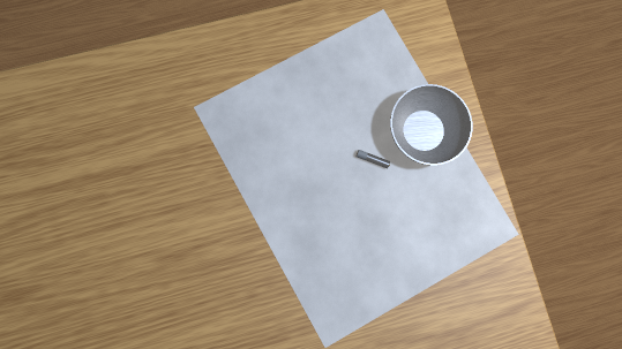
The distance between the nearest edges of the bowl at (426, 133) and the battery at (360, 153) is 2 cm.
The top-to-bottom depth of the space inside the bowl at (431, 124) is 4 cm.
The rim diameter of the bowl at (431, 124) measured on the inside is 10 cm.
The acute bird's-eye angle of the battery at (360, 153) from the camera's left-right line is 21 degrees.
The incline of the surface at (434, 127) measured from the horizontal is 0 degrees.
